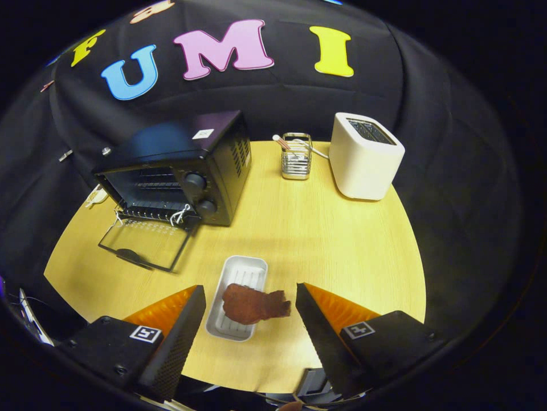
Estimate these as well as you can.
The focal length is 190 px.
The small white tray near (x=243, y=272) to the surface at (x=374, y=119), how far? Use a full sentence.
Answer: In the real scene, the small white tray near (x=243, y=272) and the surface at (x=374, y=119) are separated by 80.7 cm, point to point.
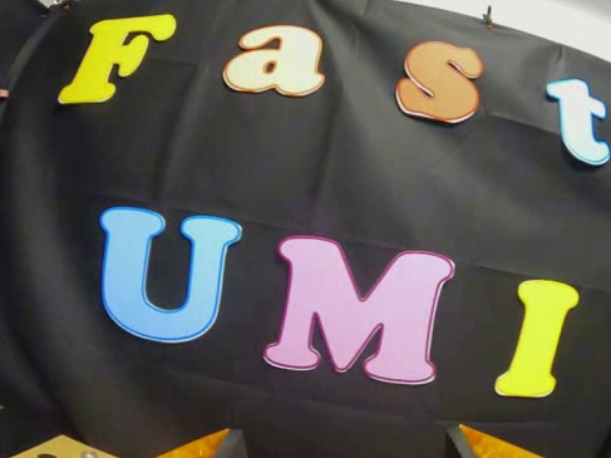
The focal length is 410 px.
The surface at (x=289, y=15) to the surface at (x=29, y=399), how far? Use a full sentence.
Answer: In the real scene, the surface at (x=289, y=15) and the surface at (x=29, y=399) are separated by 121.9 cm, point to point.
